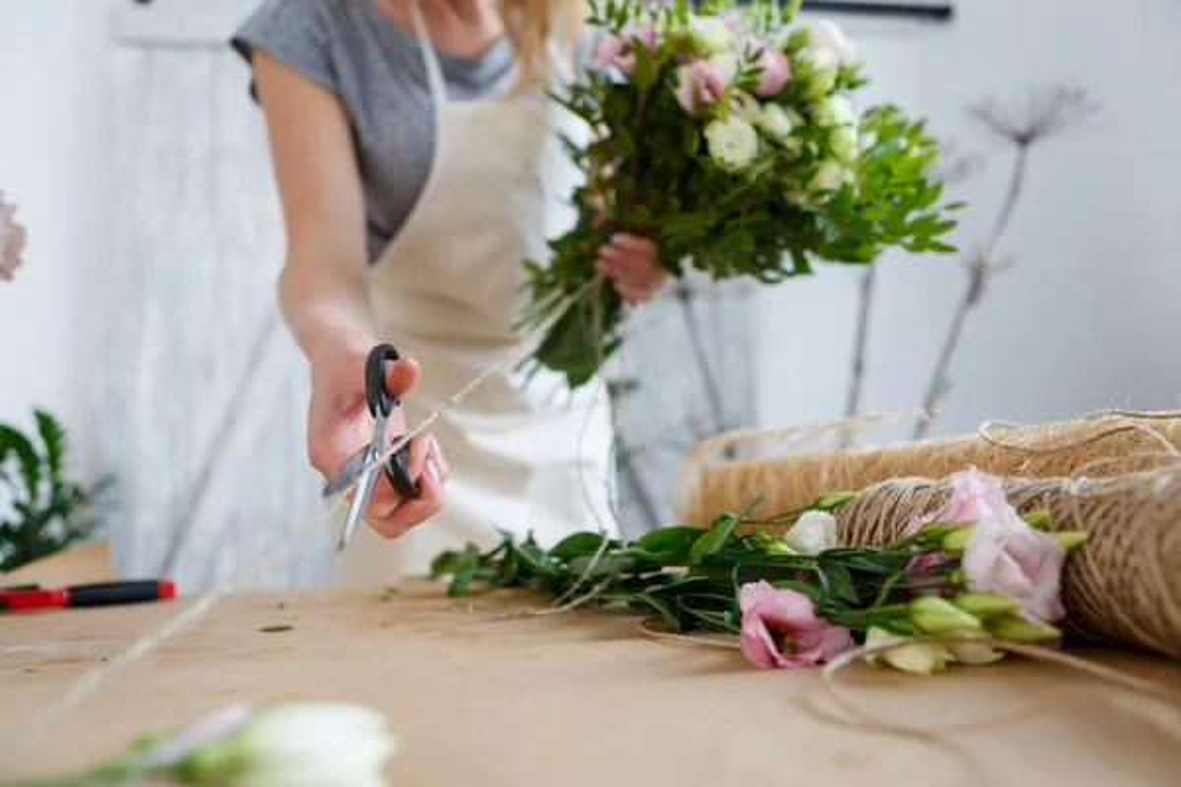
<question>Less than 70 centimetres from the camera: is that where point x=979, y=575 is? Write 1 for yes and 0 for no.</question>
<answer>0</answer>
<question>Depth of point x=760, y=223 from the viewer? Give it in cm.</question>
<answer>155.7</answer>
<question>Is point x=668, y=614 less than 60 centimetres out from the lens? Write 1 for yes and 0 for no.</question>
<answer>0</answer>
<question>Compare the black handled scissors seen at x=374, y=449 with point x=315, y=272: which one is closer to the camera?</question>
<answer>black handled scissors seen at x=374, y=449</answer>
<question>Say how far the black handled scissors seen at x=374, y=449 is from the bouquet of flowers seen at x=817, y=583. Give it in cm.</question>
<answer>31.7</answer>
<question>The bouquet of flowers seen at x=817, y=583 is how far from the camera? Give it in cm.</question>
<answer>98.6</answer>
